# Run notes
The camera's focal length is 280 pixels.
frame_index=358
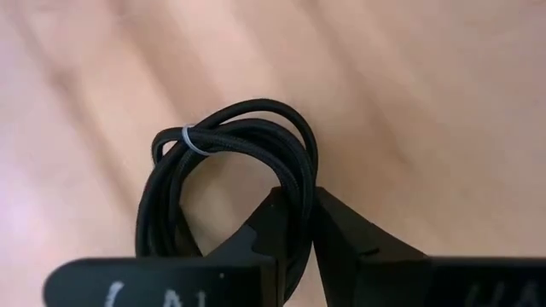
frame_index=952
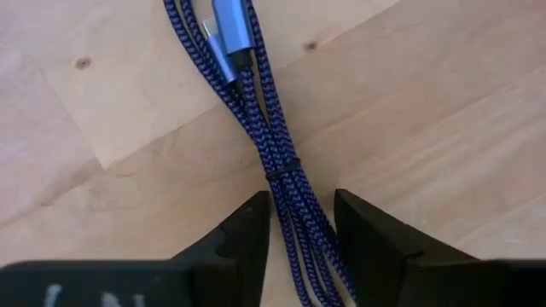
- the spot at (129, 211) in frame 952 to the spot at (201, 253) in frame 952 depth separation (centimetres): 4.8
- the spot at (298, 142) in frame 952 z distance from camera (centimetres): 10.6
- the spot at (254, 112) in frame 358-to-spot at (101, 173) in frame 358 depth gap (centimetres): 2.5
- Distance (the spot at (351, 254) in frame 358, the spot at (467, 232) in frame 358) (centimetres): 6.6
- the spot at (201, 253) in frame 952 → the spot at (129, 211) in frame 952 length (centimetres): 6.3
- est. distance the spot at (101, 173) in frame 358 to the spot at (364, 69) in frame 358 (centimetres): 13.2
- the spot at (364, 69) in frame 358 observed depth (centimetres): 10.6
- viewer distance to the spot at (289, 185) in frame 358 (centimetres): 9.0
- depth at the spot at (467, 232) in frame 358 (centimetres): 10.2
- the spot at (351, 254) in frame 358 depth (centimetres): 6.5
